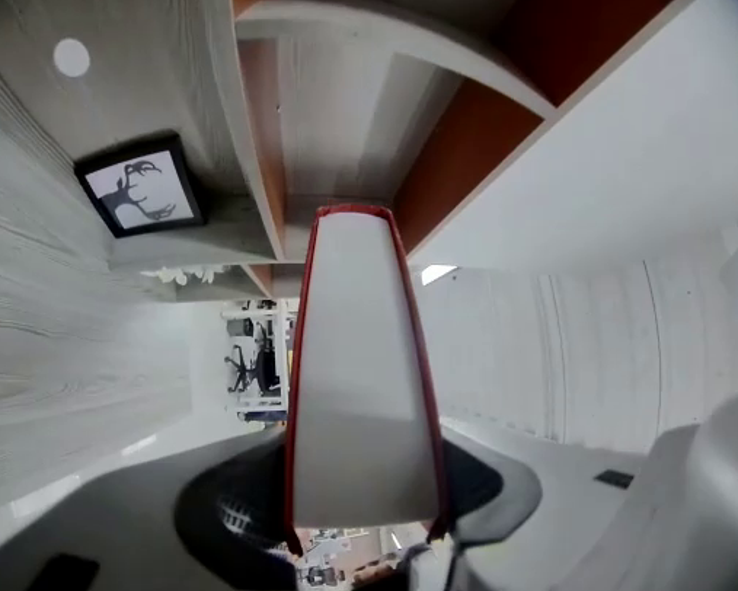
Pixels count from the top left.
The camera sees the surface at (440, 328) at a depth of two hundred ninety-eight centimetres.
Taking depth into account, the surface at (440, 328) and the surface at (539, 322) are one hundred fifty-one centimetres apart.
Along the camera's viewing axis, the surface at (482, 374) is two hundred seventeen centimetres out.
